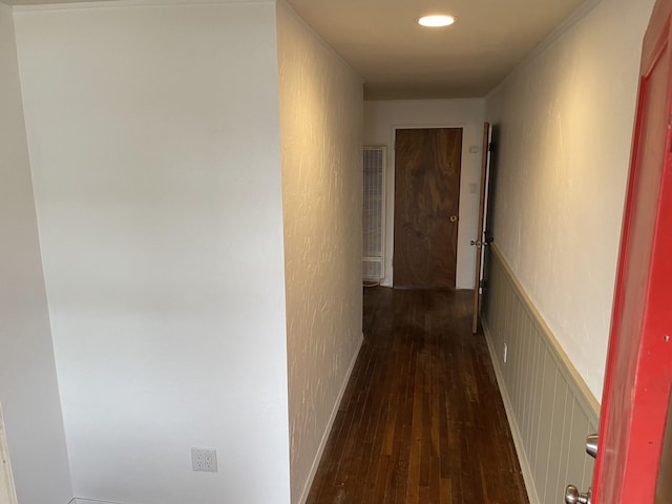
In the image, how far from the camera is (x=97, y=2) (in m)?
1.75

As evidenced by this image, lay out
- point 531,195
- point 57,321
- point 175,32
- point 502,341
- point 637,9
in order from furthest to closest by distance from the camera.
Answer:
1. point 502,341
2. point 531,195
3. point 57,321
4. point 175,32
5. point 637,9

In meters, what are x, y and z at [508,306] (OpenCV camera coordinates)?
(1.14, 0.36, 3.28)

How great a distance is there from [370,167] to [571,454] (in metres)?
4.35

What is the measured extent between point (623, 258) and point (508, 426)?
2.32 meters

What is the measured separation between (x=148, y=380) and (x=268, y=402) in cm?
52

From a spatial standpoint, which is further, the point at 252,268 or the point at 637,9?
the point at 252,268

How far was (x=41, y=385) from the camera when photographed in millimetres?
2020

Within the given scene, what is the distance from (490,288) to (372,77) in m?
2.01

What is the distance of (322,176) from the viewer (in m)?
2.53

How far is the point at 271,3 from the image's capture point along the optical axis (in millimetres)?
1682

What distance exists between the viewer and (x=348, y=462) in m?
2.60

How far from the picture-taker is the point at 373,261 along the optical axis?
598cm

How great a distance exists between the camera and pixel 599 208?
162 centimetres

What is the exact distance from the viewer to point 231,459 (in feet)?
6.83

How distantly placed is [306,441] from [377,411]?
2.94ft

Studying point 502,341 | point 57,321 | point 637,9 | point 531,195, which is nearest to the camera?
point 637,9

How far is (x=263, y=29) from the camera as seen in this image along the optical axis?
1702 millimetres

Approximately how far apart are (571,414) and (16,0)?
7.94ft

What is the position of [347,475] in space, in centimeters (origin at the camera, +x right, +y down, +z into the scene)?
(6, 112, 250)

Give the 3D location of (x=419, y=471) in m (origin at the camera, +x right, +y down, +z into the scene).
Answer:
(0.42, 1.11, 2.52)

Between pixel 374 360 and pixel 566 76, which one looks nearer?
pixel 566 76

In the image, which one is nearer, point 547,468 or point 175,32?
point 175,32
